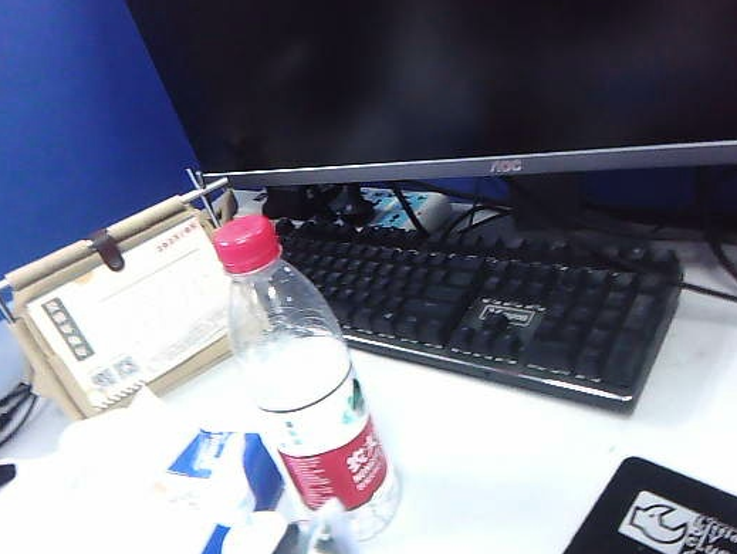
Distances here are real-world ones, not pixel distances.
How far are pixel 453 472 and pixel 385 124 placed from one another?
10.66 inches

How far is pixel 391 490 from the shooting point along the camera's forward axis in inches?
16.83

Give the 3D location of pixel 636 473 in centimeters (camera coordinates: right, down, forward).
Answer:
(17.0, 12.5, 41.0)

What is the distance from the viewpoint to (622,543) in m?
0.376

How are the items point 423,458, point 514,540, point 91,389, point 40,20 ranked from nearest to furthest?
point 514,540, point 423,458, point 91,389, point 40,20

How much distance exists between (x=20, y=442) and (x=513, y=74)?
0.541 m

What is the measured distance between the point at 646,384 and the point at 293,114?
0.352m

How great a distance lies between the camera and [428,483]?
0.449 m

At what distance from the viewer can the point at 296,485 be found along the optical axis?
400mm

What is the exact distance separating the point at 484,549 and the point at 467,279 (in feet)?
0.733

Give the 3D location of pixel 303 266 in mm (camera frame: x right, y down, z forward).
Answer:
(-67, -11, 663)

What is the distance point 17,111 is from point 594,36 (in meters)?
0.613

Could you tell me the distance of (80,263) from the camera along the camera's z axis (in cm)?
57.2

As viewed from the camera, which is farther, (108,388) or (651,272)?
(108,388)

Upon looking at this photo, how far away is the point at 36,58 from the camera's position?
0.724 meters

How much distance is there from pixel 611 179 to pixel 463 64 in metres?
0.234

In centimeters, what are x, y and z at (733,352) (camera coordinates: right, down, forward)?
(26.4, 5.5, 46.9)

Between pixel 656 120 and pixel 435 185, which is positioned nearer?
pixel 656 120

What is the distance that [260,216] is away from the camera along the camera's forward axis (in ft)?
1.103

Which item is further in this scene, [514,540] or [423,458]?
[423,458]

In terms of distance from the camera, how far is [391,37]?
1.529ft

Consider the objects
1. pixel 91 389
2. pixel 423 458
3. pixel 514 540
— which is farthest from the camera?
pixel 91 389

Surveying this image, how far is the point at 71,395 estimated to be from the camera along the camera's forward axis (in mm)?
577
